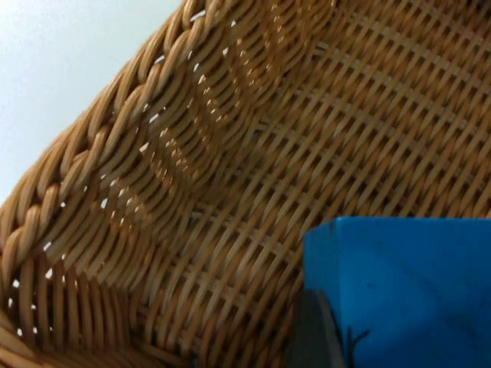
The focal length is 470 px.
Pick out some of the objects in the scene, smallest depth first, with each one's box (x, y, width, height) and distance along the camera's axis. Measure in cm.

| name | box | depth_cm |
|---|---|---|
| blue box | [304, 218, 187, 150] | 12.4 |
| brown wicker basket | [0, 0, 491, 368] | 17.4 |

